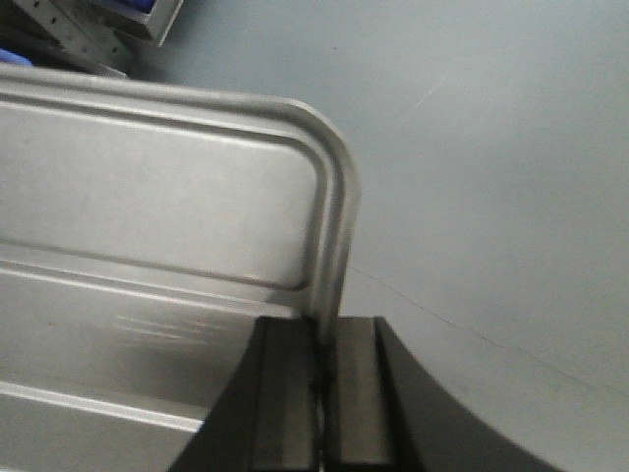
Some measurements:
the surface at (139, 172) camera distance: 13.2 centimeters
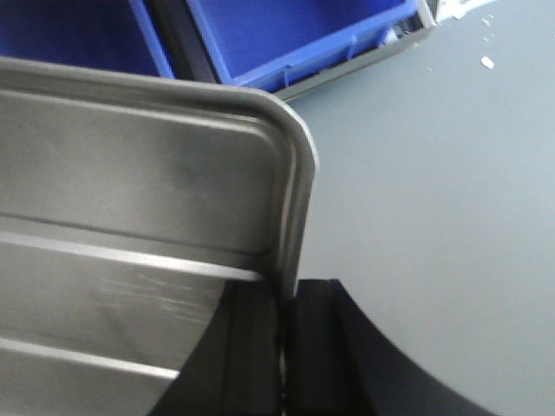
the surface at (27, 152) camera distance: 12.2 centimeters
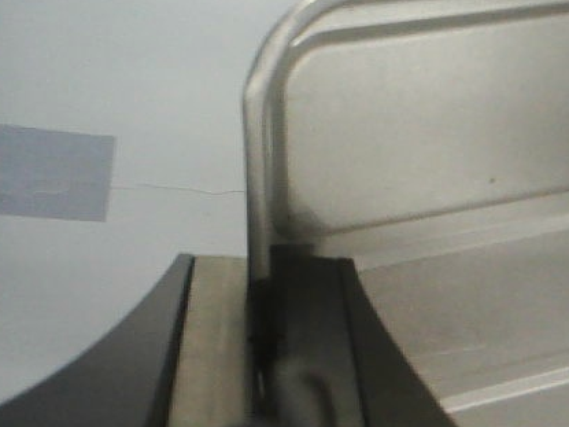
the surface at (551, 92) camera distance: 15.9 centimeters
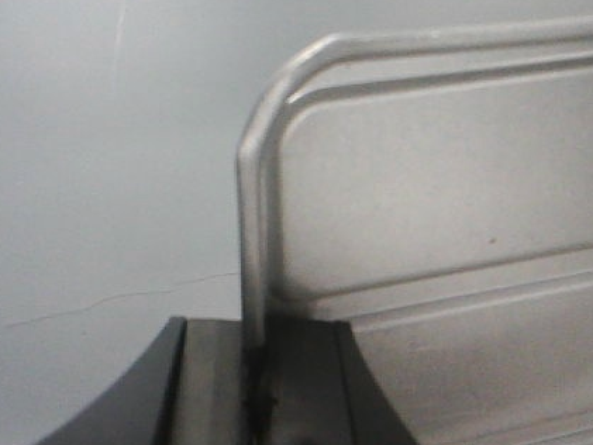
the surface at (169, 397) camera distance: 9.0 centimeters
